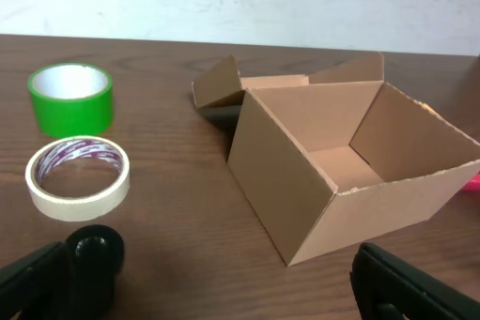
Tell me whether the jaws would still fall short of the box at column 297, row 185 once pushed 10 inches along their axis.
No
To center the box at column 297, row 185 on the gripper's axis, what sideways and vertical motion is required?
Right by 2.7 inches, then down by 2.1 inches
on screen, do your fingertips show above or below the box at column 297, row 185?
Below
